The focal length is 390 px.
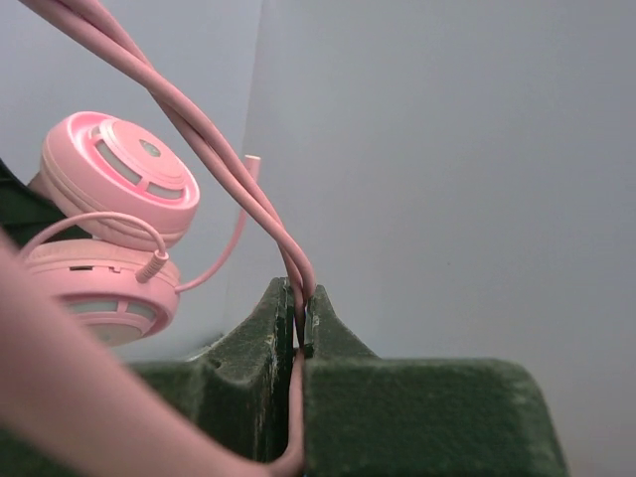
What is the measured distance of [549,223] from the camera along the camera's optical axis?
1.828 ft

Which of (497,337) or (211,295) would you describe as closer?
(497,337)

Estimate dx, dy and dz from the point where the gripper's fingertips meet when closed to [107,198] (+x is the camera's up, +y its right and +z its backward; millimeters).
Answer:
(45, -122, -83)

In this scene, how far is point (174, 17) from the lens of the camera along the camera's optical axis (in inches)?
28.00

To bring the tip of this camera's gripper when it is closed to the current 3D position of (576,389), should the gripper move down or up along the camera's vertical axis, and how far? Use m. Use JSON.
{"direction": "down", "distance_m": 0.206}

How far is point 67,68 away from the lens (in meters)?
0.637

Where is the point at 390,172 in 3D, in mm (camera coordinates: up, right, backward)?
(125, 125, -707)

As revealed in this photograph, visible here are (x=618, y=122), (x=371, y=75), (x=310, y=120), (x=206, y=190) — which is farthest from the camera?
(x=206, y=190)

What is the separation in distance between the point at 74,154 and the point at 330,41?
0.622m

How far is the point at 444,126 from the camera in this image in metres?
0.626

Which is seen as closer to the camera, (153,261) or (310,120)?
(153,261)

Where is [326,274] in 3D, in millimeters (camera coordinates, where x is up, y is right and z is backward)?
(-73, 12, -858)

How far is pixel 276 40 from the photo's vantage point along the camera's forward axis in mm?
820

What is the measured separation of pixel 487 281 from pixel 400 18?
1.495 feet

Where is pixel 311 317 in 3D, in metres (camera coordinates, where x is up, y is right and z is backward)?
(-0.020, -0.003, -0.105)

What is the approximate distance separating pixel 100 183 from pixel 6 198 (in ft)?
0.585

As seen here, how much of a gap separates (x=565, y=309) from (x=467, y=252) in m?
0.162

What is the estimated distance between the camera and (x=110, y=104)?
702mm

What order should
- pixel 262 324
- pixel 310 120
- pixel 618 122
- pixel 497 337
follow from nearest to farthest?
pixel 262 324 → pixel 618 122 → pixel 497 337 → pixel 310 120

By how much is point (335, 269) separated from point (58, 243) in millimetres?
643

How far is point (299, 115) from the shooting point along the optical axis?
81.8cm

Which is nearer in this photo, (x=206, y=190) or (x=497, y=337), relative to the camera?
(x=497, y=337)

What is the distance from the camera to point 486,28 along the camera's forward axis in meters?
0.556

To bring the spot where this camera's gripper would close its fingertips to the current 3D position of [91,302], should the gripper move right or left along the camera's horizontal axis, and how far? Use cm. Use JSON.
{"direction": "left", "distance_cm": 12.9}

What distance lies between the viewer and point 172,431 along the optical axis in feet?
0.099

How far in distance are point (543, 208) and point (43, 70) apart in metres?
0.797

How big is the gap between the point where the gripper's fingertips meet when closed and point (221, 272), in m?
0.969
